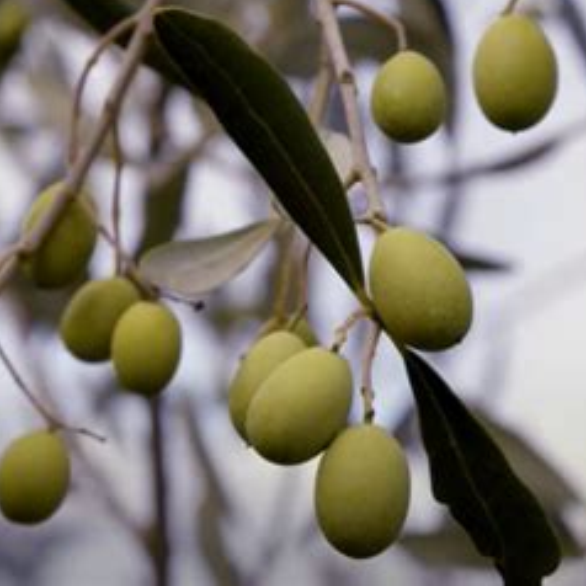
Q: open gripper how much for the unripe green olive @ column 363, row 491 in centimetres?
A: Maybe 1.4 cm.
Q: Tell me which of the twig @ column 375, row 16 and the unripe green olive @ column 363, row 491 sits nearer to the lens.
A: The unripe green olive is closer.
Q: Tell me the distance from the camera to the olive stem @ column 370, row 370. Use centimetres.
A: Roughly 34.8 cm.
